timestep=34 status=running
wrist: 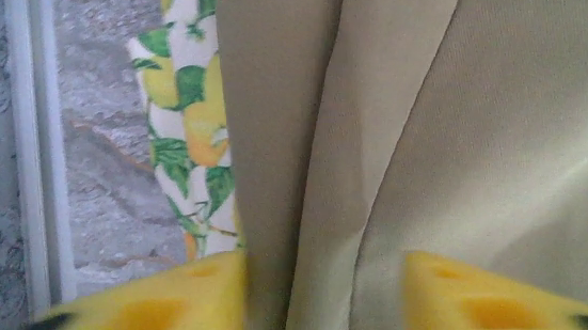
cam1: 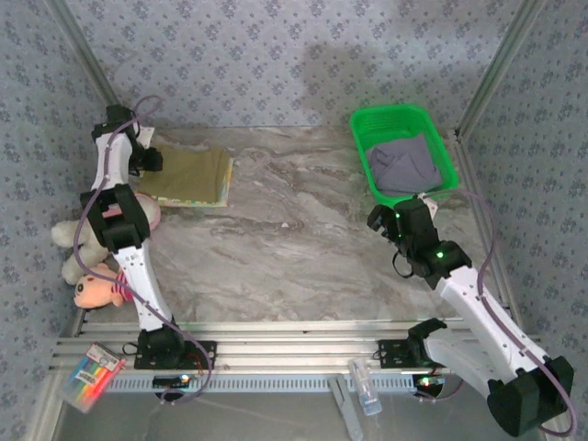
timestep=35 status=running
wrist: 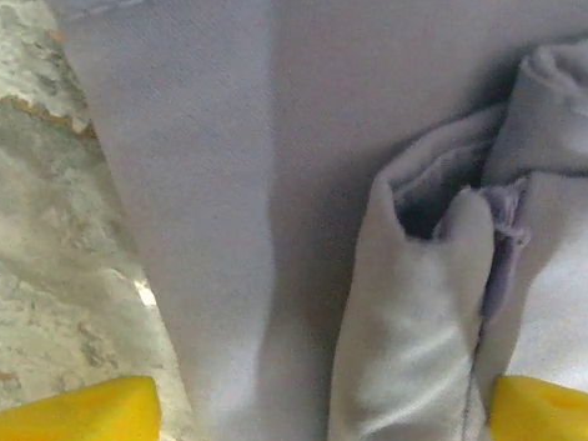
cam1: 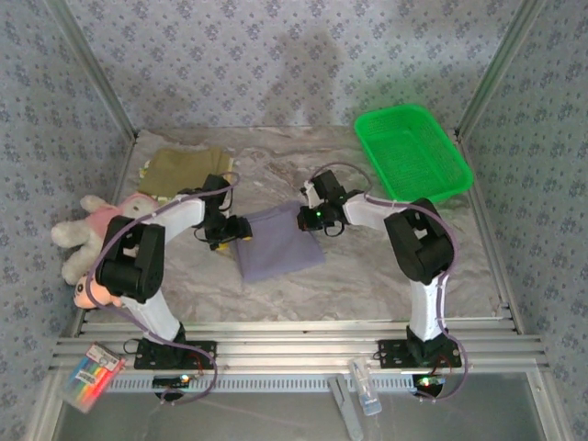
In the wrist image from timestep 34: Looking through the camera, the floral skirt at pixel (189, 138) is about 6 inches away.
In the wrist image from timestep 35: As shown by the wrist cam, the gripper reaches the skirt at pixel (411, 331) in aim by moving up.
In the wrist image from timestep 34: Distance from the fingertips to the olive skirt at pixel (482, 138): 2 inches.
